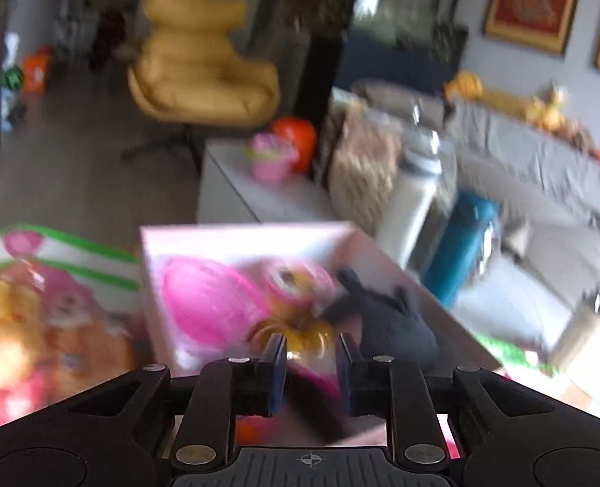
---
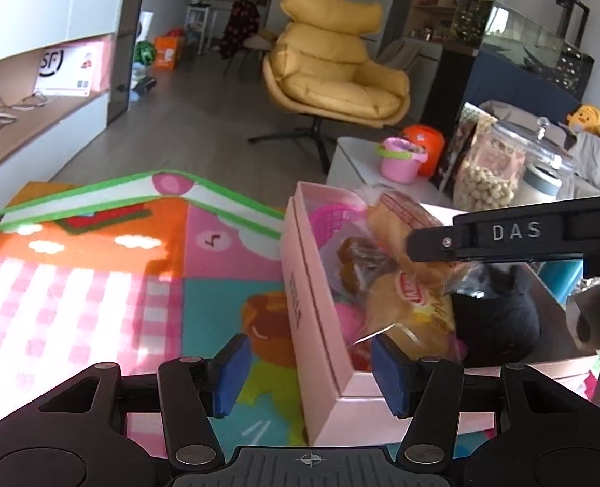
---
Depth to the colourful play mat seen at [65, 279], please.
0.25 m.
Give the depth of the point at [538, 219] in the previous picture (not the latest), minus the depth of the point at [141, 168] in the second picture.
-0.34 m.
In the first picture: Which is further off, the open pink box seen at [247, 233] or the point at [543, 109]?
The point at [543, 109].
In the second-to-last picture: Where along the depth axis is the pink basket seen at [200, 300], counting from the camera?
0.26 m.
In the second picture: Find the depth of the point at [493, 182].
0.71 m.
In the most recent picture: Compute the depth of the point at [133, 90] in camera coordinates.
2.40 m.
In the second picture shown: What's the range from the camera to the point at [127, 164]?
1.61 m.
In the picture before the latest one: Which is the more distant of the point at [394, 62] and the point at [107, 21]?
The point at [107, 21].
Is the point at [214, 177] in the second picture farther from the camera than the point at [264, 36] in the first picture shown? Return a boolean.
False
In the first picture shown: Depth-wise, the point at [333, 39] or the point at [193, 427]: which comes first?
The point at [193, 427].
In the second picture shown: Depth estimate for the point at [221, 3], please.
4.58 m.
